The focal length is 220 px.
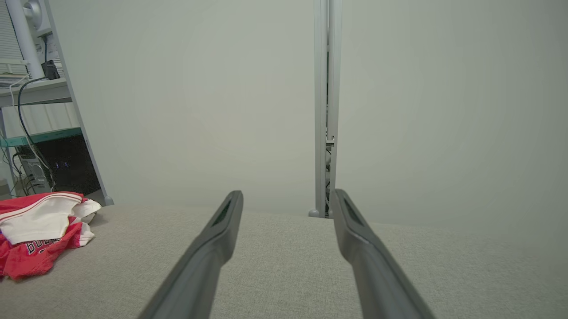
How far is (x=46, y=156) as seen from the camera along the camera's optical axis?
1308 mm

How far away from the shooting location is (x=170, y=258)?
1.154 feet

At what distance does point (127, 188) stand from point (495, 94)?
130.1 cm

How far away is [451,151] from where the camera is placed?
614mm

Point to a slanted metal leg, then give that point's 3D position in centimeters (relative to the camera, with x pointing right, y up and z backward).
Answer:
[84, 133], at (-82.1, 17.6, -87.7)

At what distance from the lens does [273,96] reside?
683mm

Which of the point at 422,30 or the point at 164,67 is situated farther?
the point at 164,67

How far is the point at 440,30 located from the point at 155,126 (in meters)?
0.933

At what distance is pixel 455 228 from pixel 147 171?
112.9cm

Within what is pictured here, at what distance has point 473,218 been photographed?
651 mm

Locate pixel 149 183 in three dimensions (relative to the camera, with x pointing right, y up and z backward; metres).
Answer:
(-0.558, -0.031, -0.897)

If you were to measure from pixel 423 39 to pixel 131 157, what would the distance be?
3.504ft

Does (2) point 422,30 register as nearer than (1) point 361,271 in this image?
No

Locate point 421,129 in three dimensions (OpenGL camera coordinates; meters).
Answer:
(0.393, 0.135, -0.618)

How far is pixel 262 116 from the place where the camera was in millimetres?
710

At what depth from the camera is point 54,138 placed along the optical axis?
132.5cm

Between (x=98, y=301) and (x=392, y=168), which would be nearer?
(x=98, y=301)

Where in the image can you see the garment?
[39, 230]

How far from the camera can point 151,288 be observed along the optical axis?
295 millimetres
